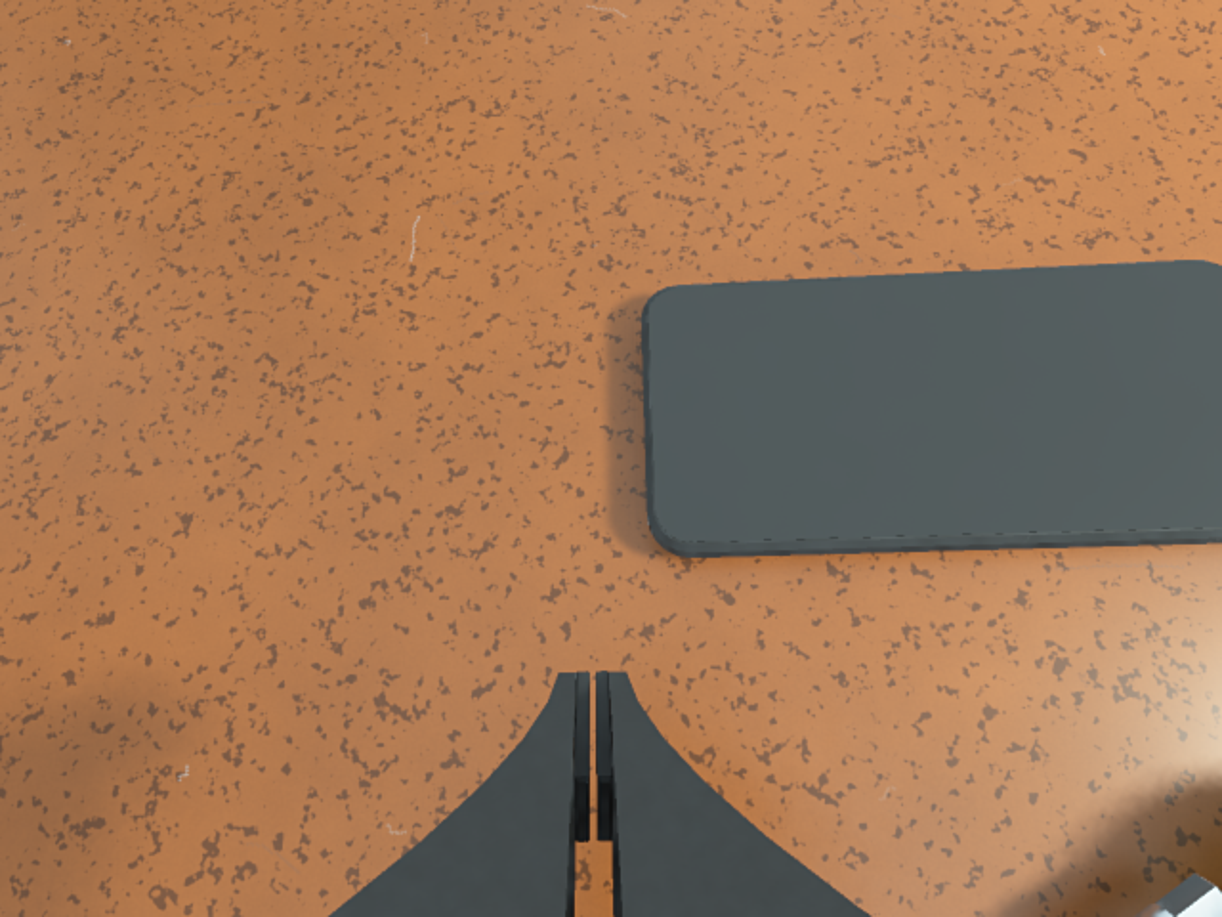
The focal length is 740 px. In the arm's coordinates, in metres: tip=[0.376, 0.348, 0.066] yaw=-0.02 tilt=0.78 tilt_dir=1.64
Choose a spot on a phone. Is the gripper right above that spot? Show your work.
Phone: pixel (936, 411)
Spot straight below the gripper: (620, 721)
Error right in the picture ≈ 0.078 m
Error up in the picture ≈ 0.068 m
Picture right, in the arm's axes = (cos(yaw), sin(yaw)) = (cos(-0.02), sin(-0.02)) = (1.000, -0.020)
Picture up, in the arm's axes = (-sin(yaw), cos(yaw)) = (0.020, 1.000)
Move = error right · picture right + error up · picture up = 0.078 · (1.000, -0.020) + 0.068 · (0.020, 1.000) = (0.079, 0.066) m
Target = tip + move = (0.376, 0.348) + (0.079, 0.066) = (0.455, 0.414) m
Length of the move = √(0.079² + 0.066²) = 0.103 m
Lined up (within 0.02 m)? 0.103 ≥ 0.02, so no
